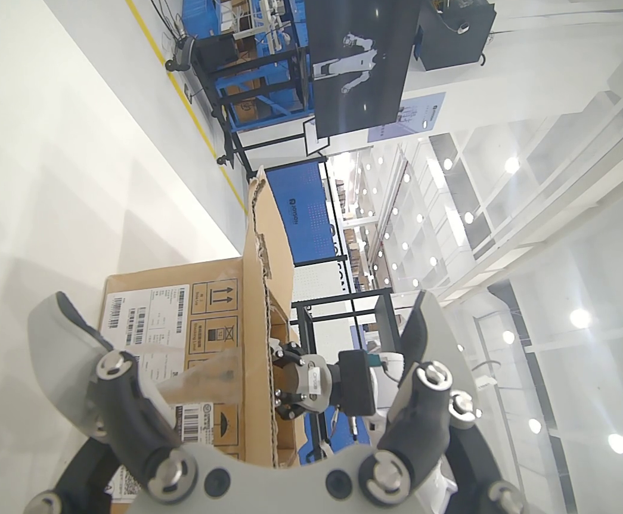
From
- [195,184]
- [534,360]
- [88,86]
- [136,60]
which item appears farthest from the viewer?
[534,360]

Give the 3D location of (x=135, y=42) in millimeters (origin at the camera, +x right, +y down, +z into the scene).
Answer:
(-1019, -1256, 1588)

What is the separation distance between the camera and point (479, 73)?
10.462ft

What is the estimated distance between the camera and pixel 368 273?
5681 mm

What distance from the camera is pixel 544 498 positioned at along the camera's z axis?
4.205 metres

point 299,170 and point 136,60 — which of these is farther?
point 299,170

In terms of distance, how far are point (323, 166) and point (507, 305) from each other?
3980 mm

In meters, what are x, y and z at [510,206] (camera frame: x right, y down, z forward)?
(3.017, -0.760, 4.622)

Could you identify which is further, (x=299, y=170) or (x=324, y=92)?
(x=299, y=170)

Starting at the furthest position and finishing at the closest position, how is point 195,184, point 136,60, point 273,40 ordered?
point 273,40 → point 195,184 → point 136,60

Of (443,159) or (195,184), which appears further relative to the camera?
(443,159)

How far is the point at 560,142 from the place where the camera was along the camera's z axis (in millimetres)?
3963

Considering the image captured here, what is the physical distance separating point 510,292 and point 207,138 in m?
5.338

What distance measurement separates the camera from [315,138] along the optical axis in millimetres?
3296

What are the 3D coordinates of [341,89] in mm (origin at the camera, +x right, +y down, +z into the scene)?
(264, -1474, 2642)

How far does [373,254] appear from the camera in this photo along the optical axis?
5729mm

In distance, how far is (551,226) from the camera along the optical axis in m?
4.285

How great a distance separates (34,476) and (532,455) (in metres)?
6.511

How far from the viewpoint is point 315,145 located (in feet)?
11.145

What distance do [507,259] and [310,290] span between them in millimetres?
3490

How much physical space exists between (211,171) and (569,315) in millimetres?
5207

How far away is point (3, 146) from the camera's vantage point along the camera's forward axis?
0.191 metres

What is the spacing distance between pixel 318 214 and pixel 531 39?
2.938 m
